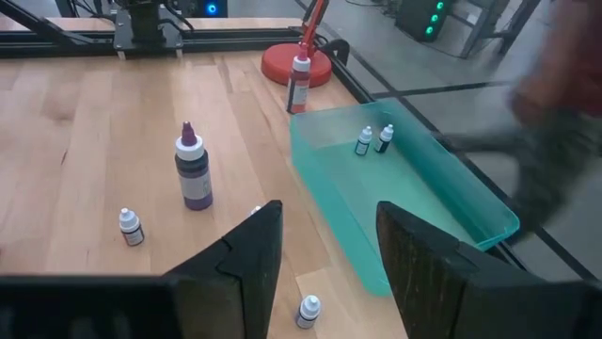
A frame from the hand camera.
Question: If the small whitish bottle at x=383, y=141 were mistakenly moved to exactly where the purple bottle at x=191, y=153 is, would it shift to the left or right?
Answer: Left.

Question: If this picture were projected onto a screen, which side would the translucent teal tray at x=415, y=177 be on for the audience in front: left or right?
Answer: Right.

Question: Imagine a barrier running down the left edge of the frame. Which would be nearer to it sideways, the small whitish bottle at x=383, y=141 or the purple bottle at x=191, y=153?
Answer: The purple bottle.

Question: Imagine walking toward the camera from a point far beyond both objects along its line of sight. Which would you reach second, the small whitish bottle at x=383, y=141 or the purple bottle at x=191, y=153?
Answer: The purple bottle.

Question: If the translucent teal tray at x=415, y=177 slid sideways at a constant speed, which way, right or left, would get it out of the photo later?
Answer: Left.

